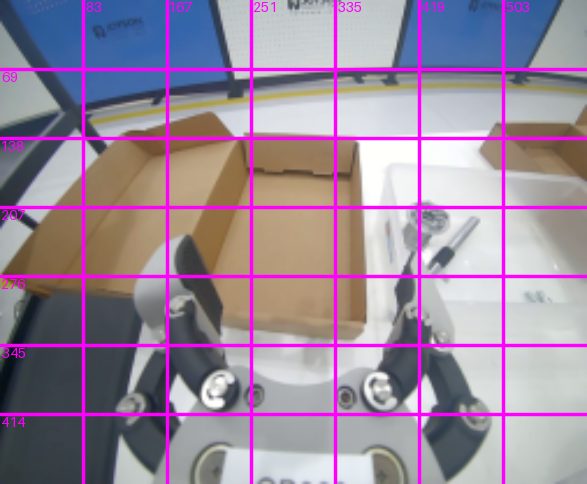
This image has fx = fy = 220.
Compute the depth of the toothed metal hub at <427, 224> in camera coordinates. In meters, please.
0.29

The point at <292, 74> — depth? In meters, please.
1.59

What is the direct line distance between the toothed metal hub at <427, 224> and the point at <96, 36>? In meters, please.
2.04

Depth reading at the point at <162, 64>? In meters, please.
1.39

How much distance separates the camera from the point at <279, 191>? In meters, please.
0.41

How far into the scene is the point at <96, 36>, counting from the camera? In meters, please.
1.17

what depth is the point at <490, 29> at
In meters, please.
1.46

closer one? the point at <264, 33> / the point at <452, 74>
point at <264, 33>

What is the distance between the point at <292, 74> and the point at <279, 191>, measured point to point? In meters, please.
1.67

